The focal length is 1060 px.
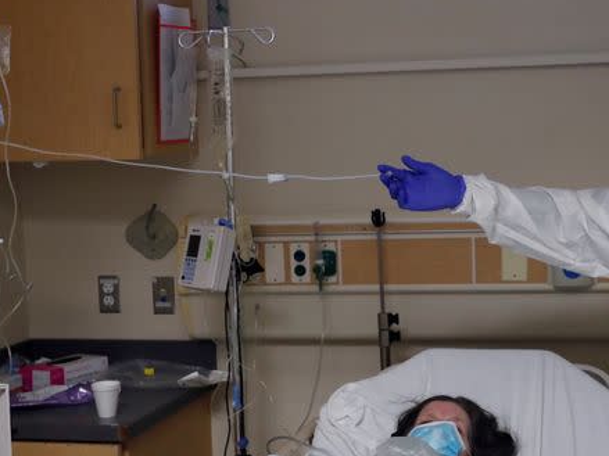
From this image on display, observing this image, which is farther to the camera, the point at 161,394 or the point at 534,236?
the point at 161,394

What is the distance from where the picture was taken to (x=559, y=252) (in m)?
2.45

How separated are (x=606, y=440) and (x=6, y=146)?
1.73 meters

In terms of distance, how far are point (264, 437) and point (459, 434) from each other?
3.30 feet

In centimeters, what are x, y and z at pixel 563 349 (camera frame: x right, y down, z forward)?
(75, 35, 299)

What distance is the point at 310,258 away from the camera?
10.1 feet

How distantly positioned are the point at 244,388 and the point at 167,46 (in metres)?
1.05

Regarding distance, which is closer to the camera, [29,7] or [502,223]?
[502,223]

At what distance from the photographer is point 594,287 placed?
2898mm

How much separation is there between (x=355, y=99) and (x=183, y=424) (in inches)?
41.8

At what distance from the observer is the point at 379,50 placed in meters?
3.07

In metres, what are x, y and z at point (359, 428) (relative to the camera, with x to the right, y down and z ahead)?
(0.13, 0.48, 2.53)

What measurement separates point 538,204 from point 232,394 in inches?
40.2

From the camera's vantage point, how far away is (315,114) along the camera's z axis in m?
3.13

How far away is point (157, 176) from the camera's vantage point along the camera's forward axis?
10.7 ft

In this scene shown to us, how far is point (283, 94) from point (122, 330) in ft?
2.90

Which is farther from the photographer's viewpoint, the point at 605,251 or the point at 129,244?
the point at 129,244

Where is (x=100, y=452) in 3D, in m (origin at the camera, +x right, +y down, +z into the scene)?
(-0.49, 0.55, 2.62)

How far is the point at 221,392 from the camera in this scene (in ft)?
10.7

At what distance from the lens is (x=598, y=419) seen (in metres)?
2.48

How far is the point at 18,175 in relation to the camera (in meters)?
3.36
